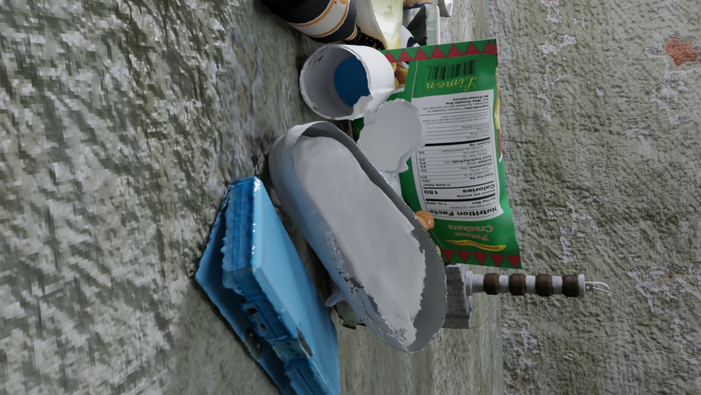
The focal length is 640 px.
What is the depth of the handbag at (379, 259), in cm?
67.6
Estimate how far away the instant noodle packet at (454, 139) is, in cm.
72.8
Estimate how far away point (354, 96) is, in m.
0.62
